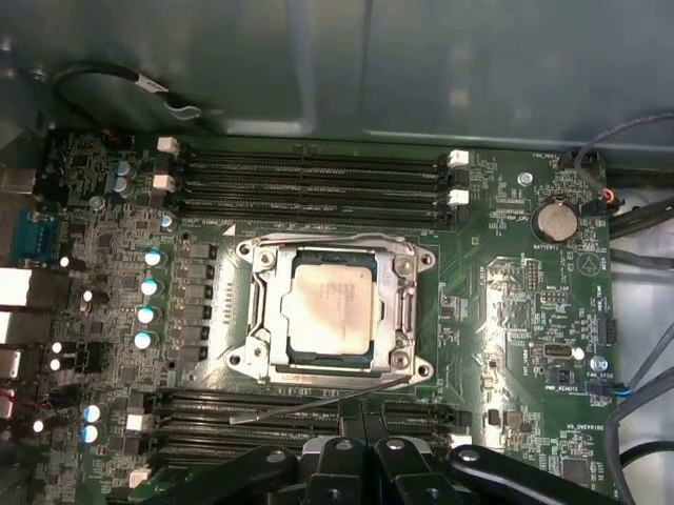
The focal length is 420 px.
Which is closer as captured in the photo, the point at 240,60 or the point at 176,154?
the point at 240,60

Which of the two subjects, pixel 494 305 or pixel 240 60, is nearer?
pixel 240 60

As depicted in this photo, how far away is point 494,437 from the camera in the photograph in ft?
0.662

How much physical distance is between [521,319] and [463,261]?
41 millimetres

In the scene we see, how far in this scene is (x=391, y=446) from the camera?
11.4 centimetres

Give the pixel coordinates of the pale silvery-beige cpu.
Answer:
[332,305]

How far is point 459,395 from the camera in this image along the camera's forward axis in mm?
205

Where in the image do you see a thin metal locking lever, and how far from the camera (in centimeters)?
(306,404), 20.3 centimeters

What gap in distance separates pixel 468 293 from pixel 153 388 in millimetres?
165

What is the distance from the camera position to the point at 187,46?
0.530 ft

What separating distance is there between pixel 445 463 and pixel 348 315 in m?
0.099

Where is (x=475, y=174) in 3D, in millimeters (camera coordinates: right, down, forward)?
(75, -44, 223)

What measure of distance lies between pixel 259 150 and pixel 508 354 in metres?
0.166

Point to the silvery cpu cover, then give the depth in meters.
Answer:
(405, 305), 0.206 meters

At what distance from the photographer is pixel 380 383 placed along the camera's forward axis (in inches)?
8.03

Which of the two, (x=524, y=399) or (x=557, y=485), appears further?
(x=524, y=399)

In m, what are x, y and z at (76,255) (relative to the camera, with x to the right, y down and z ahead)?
(-0.135, -0.001, 0.217)

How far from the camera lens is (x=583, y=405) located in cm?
20.4

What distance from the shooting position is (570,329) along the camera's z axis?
0.688 feet

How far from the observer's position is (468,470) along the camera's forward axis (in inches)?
4.03
